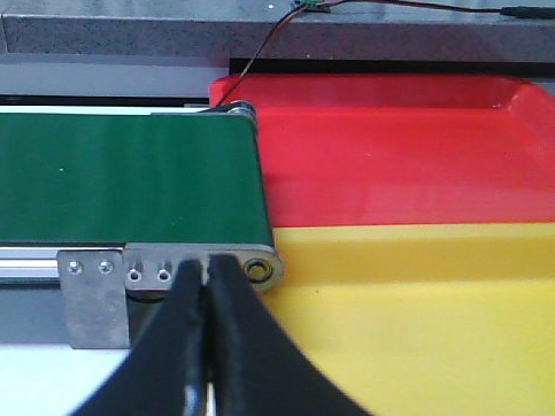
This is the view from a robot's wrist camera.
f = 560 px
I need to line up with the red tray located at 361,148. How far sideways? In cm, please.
Right 13.9 centimeters.

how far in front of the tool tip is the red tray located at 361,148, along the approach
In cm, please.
38.9 centimeters.

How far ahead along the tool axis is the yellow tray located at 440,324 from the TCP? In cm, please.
17.7 centimeters.

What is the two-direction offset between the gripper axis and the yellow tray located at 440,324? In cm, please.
Right 13.3 centimeters, then down 14.1 centimeters.

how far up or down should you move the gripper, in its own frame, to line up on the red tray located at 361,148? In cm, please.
Down 11.2 centimeters.

